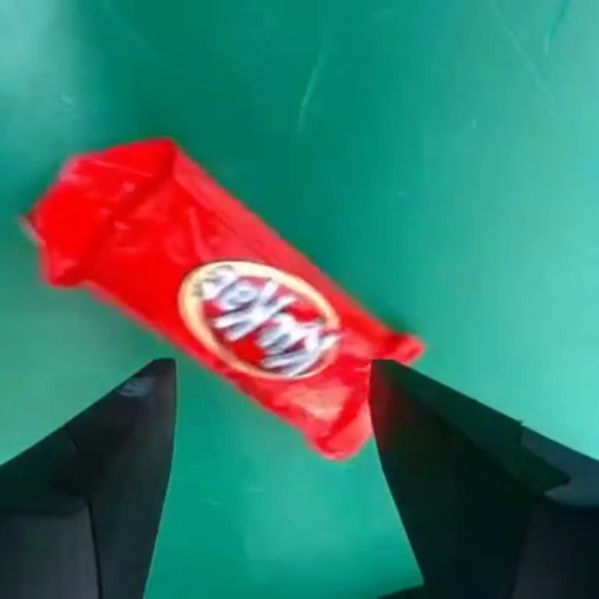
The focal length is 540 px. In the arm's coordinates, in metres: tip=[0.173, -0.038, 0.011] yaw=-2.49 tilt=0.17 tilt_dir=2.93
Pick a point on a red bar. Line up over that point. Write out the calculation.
Red bar: pixel (223, 297)
Going straight down, the gripper lands at: (273, 339)
Gap right in the image ~ -0.011 m
Gap up in the image ~ 0.012 m
Image right, in the arm's axes = (cos(yaw), sin(yaw)) = (cos(-2.49), sin(-2.49)) = (-0.795, -0.606)
Image up, in the arm's axes = (-sin(yaw), cos(yaw)) = (0.606, -0.795)
Move = gap right * image right + gap up * image up = -0.011 * (-0.795, -0.606) + 0.012 * (0.606, -0.795) = (0.016, -0.003) m
Target = tip + move = (0.173, -0.038) + (0.016, -0.003) = (0.189, -0.041) m
Length of the move = sqrt(0.016**2 + (-0.003)**2) = 0.016 m
Already lined up (within 0.02 m)? 0.016 < 0.02, so yes
